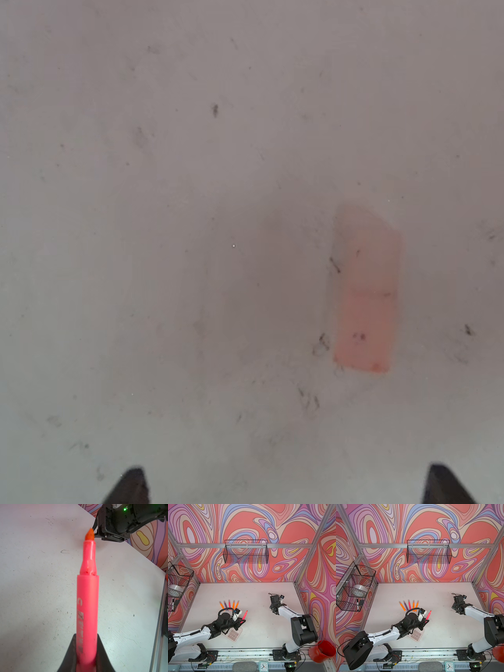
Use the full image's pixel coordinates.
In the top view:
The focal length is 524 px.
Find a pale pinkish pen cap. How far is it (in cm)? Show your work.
Pixel: (364, 289)
Endpoints: (336, 287), (398, 290)
Size in pixels = sqrt((398 - 336)^2 + (290 - 287)^2) = 62 px
Actual size: about 1.8 cm
Depth = focal length * actual size / size in pixels = 524 * 1.8 / 62 = 15.2 cm
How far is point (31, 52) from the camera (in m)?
0.179
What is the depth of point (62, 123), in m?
0.173
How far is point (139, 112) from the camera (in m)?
0.171
